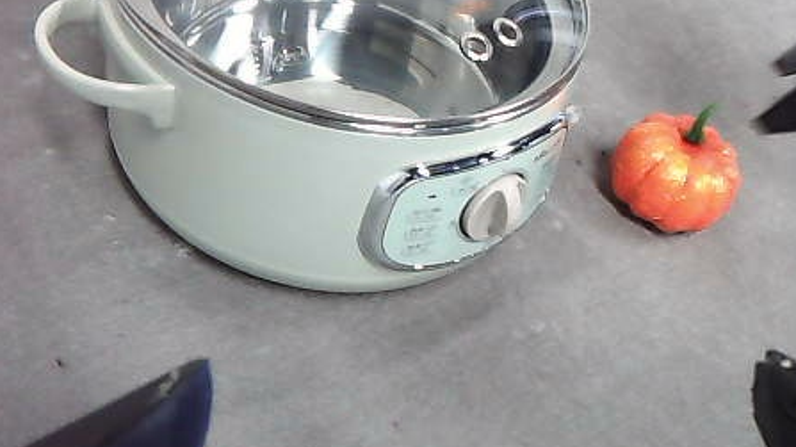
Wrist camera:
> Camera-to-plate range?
Not visible
> Find the pot. Give the pixel, then the depth in inches.
(314, 173), 13.7 inches
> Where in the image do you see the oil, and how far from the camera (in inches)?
Oil not found
